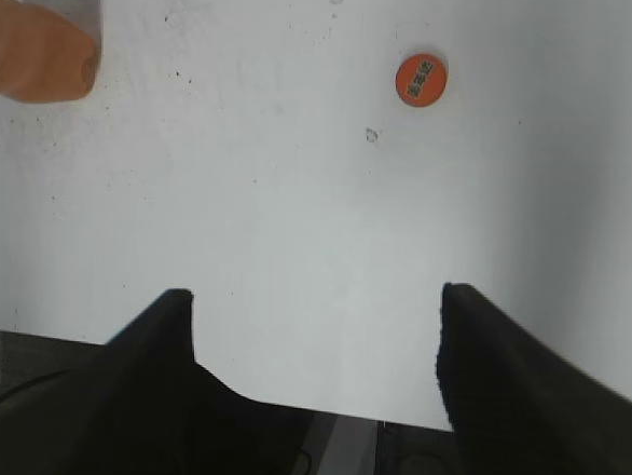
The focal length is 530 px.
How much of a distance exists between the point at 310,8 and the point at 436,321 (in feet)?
0.674

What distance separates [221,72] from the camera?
334 mm

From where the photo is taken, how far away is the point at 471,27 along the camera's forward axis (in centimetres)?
29.7

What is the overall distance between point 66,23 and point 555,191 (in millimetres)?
318

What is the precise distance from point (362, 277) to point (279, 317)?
0.205ft

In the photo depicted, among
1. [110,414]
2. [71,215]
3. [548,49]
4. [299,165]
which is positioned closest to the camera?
[110,414]

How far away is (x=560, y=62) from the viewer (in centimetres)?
29.0

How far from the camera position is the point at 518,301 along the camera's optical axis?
31.6 cm

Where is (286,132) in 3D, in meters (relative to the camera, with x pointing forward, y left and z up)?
(0.330, 0.019, 0.066)

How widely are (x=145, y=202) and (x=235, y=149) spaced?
0.245 feet

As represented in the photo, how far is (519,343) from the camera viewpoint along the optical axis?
92 millimetres

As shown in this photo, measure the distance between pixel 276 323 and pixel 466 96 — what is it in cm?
18.5

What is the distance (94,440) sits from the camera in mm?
72

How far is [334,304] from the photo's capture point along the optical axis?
1.124 ft

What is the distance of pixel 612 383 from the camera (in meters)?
0.313

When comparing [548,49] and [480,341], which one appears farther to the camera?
[548,49]

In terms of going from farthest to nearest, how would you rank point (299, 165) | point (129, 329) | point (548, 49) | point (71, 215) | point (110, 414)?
point (71, 215) → point (299, 165) → point (548, 49) → point (129, 329) → point (110, 414)

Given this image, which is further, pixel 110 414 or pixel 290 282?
pixel 290 282

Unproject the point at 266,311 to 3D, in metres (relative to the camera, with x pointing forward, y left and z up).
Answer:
(0.353, 0.033, -0.049)

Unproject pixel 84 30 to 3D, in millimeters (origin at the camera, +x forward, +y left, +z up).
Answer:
(349, 153, 136)

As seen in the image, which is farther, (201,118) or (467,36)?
(201,118)

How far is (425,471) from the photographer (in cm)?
115.5

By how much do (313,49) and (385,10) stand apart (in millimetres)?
48
